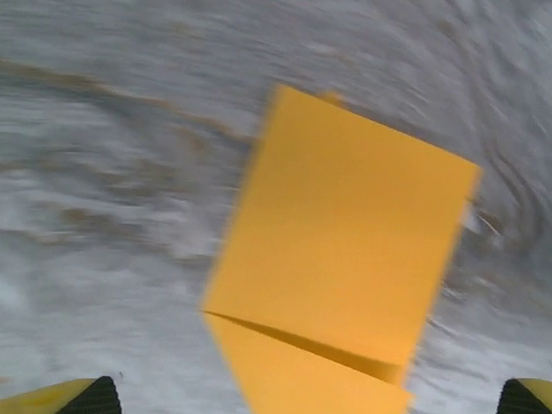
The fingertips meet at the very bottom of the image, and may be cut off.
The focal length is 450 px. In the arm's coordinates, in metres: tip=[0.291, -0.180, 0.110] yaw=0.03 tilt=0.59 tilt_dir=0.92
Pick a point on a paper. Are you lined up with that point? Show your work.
Paper: at (335, 302)
Spot straight below the gripper: (214, 321)
Offset right in the picture ≈ 0.047 m
Offset up in the picture ≈ 0.007 m
Picture right, in the arm's axes = (cos(yaw), sin(yaw)) = (cos(0.03), sin(0.03)) = (1.000, 0.030)
Picture up, in the arm's axes = (-sin(yaw), cos(yaw)) = (-0.030, 1.000)
Move = offset right * picture right + offset up * picture up = 0.047 * (1.000, 0.030) + 0.007 * (-0.030, 1.000) = (0.047, 0.008) m
New position = tip + move = (0.291, -0.180) + (0.047, 0.008) = (0.338, -0.172) m
Distance to move = sqrt(0.047^2 + 0.008^2) = 0.048 m
Lined up (within 0.02 m)? 0.048 >= 0.02, so no
